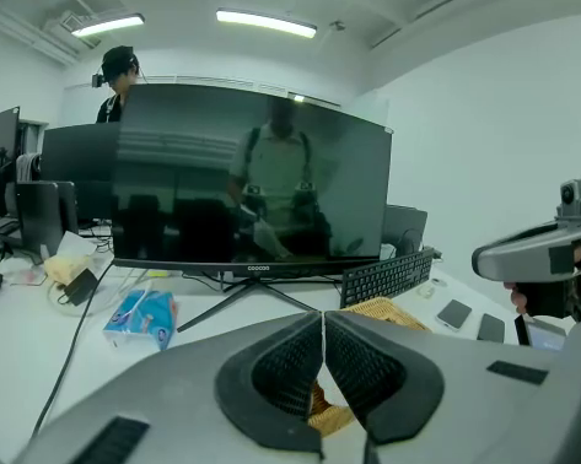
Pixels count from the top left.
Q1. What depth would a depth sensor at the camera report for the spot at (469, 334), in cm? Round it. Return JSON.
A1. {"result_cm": 30}

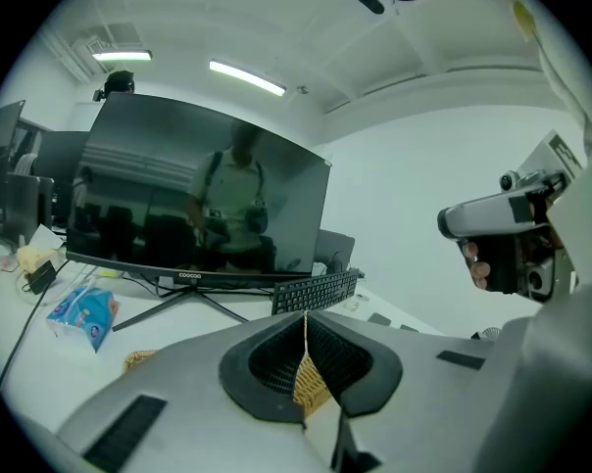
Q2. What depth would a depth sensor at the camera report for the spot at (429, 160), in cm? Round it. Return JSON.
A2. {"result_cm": 99}

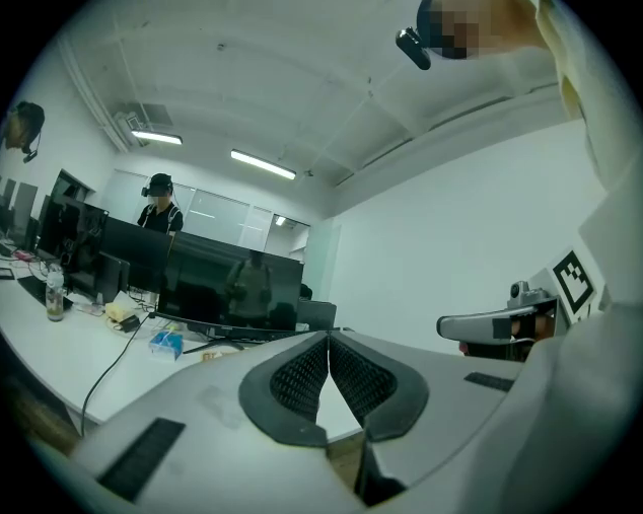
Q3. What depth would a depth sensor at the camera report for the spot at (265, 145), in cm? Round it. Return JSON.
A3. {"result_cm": 262}

